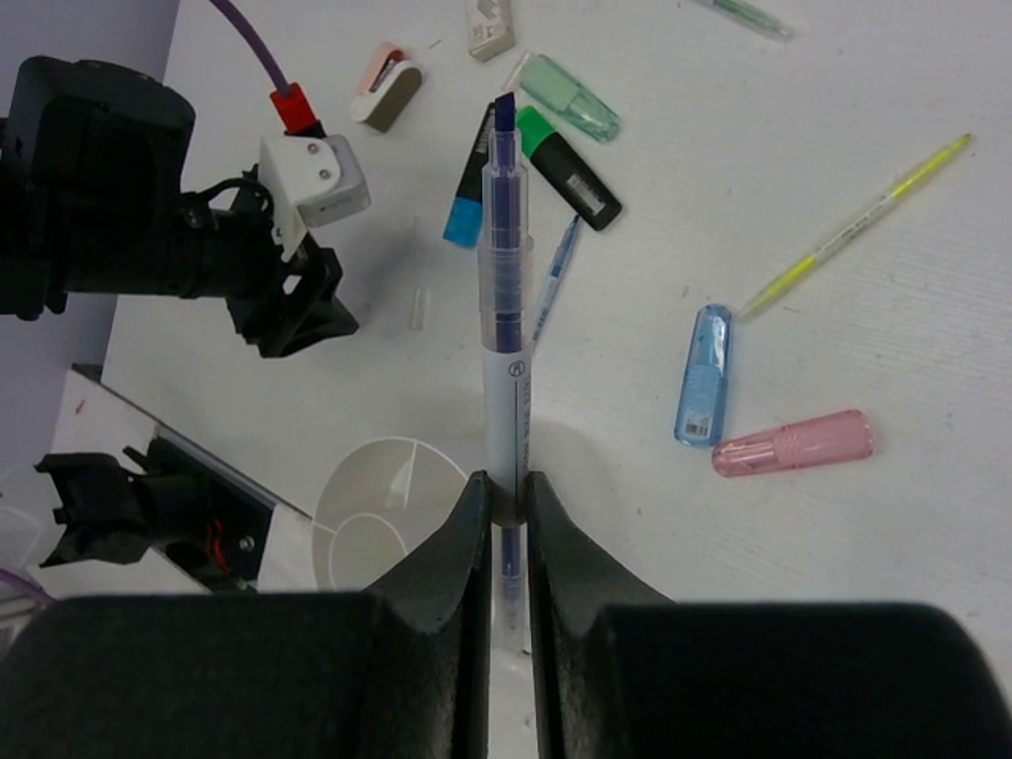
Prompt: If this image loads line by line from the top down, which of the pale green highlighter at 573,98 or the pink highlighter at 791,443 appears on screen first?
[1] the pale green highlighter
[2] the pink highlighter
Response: [1] the pale green highlighter

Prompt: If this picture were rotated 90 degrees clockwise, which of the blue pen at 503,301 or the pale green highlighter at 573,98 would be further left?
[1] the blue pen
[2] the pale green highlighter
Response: [1] the blue pen

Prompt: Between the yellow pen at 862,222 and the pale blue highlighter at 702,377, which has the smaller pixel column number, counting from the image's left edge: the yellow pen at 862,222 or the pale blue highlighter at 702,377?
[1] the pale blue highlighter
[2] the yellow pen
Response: [1] the pale blue highlighter

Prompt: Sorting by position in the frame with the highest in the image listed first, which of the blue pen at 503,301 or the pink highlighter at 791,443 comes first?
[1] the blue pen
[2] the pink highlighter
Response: [1] the blue pen

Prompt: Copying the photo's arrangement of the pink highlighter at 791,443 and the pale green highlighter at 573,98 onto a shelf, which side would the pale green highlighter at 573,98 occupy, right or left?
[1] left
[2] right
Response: [1] left

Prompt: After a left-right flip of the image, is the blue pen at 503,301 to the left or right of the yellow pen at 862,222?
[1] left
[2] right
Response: [2] right

